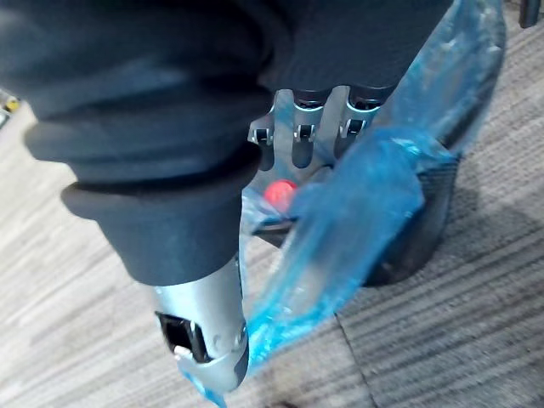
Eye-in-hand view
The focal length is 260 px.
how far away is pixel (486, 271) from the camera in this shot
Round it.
about 28 centimeters
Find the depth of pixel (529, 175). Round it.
about 29 centimeters
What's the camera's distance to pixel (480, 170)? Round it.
about 32 centimeters
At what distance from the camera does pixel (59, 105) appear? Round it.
about 4 centimeters
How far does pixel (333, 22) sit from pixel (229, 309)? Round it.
about 8 centimeters
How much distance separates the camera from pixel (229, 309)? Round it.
about 7 centimeters
